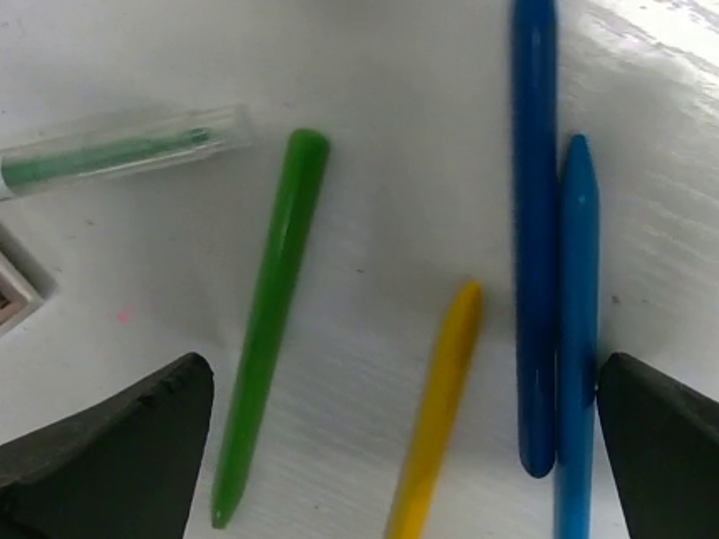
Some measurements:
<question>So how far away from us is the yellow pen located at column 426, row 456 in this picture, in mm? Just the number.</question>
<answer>163</answer>
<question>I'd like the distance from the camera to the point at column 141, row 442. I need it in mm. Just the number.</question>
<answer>112</answer>
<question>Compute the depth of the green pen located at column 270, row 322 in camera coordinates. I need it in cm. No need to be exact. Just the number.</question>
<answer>15</answer>
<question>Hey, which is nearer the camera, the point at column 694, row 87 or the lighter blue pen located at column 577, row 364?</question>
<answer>point at column 694, row 87</answer>
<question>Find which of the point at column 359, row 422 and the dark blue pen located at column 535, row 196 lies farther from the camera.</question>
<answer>point at column 359, row 422</answer>
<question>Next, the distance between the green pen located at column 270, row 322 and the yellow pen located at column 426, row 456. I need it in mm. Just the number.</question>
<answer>51</answer>
